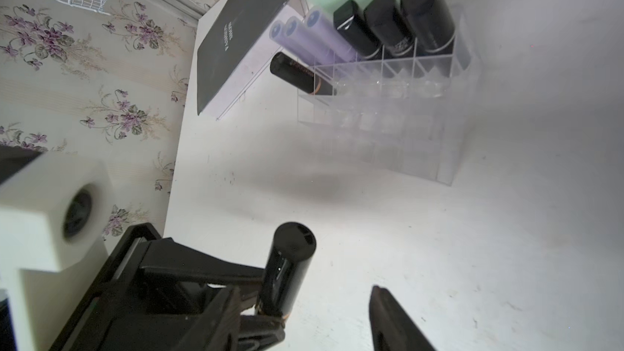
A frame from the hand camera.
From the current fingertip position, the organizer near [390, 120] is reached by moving 8.4 centimetres right, 1.2 centimetres up and 16.7 centimetres forward.
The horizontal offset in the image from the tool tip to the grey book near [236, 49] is 10.6 centimetres left.
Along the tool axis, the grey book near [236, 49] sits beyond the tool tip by 37.2 centimetres.
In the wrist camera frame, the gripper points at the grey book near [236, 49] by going up.
